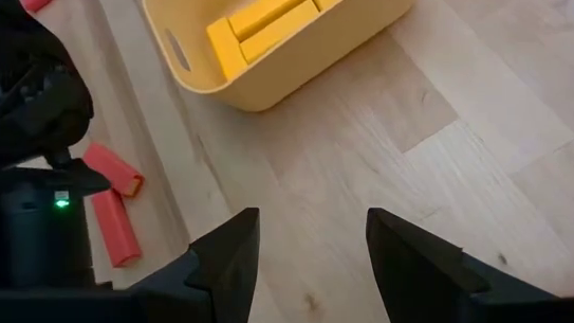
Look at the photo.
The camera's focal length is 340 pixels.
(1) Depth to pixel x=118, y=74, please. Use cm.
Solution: About 37.4 centimeters from the camera.
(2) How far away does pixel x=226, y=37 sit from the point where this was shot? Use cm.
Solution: Looks like 30.8 centimeters.
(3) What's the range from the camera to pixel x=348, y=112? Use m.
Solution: Looks like 0.270 meters.
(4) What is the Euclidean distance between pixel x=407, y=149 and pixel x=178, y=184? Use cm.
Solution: Looks like 20.1 centimeters.
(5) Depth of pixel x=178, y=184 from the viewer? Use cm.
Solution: Estimated at 31.3 centimeters.
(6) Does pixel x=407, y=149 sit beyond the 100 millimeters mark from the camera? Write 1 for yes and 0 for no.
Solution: 1
